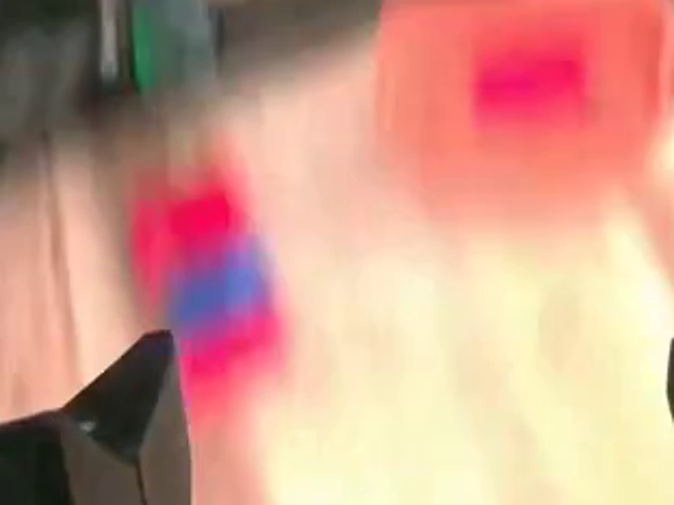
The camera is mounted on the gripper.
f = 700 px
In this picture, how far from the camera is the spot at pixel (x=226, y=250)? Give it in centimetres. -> 41.1 centimetres
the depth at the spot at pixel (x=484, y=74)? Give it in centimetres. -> 40.2 centimetres
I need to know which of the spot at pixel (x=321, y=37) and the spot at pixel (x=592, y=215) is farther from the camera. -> the spot at pixel (x=321, y=37)
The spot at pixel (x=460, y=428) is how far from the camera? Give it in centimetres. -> 33.5 centimetres
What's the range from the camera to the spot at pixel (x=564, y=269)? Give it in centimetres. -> 35.0 centimetres
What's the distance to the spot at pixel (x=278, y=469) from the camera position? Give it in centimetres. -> 35.4 centimetres
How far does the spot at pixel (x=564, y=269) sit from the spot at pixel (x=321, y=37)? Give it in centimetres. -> 22.0 centimetres
